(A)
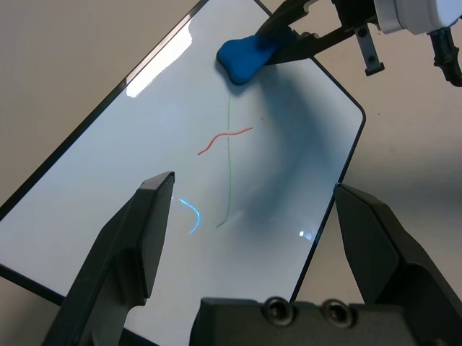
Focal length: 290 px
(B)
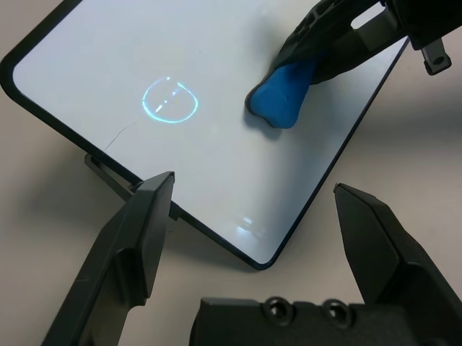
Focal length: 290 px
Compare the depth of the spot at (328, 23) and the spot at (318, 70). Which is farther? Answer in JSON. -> {"estimate": "spot at (318, 70)"}
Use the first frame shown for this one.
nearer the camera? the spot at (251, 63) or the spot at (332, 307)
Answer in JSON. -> {"estimate": "spot at (332, 307)"}
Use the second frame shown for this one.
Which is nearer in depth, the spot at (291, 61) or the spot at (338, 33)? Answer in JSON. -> {"estimate": "spot at (338, 33)"}
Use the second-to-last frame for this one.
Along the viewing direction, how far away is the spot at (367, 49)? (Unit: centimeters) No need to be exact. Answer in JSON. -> {"estimate_cm": 22}
